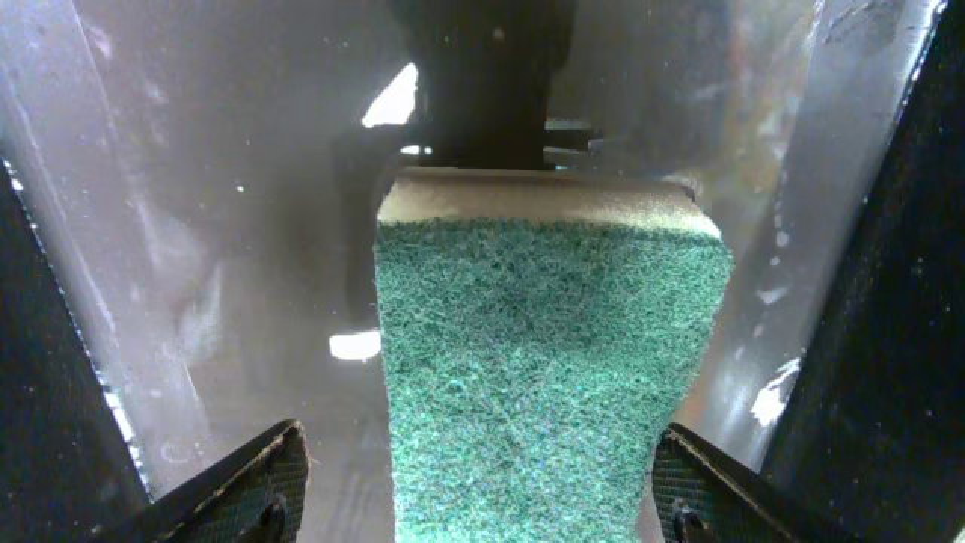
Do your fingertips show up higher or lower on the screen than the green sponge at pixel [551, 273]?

In the image, the fingertips appear lower than the green sponge at pixel [551, 273].

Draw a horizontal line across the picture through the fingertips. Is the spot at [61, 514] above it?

No.

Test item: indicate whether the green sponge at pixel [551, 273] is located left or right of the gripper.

From what I can see, right.

